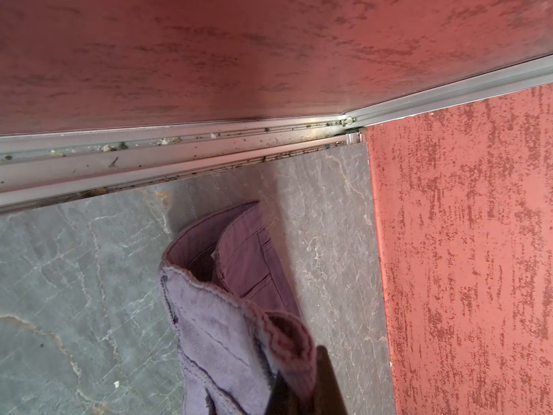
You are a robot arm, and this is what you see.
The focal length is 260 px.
Question: How far is pixel (37, 367) away from pixel (324, 270) (cm)?
Answer: 34.6 cm.

Question: How far does pixel (324, 270) lie from the point of view of this shot (cm)?
Answer: 43.7 cm.

Question: Assess if pixel (485, 74) is at a larger distance from the camera than pixel (37, 367). True or false?
Answer: True.

Question: does the camera sit more than 60 cm from pixel (120, 255)
True or false?
Answer: False.

Question: How far is pixel (454, 302) away from pixel (550, 340) (cm)?
Answer: 14.6 cm.

Question: Estimate how far from the lens pixel (376, 231) is. Use cm.
Answer: 56.3 cm.

